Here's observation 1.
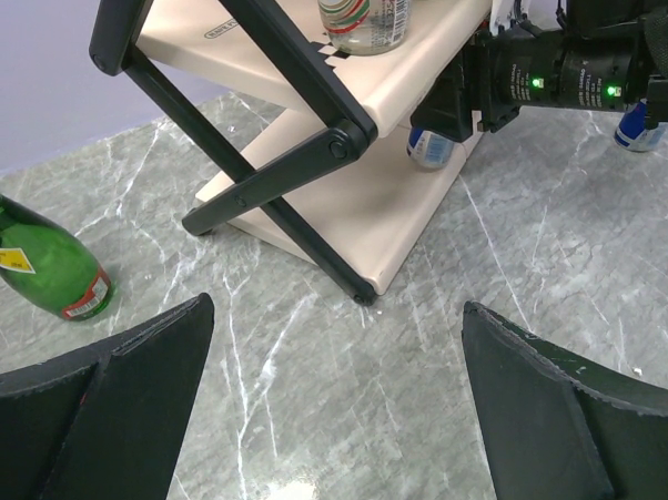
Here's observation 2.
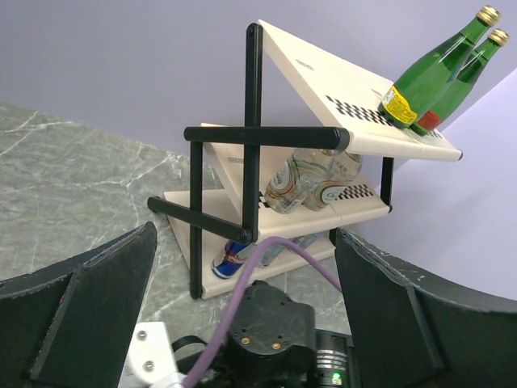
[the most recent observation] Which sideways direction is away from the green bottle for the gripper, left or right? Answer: Left
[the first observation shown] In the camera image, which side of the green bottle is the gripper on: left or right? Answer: Right
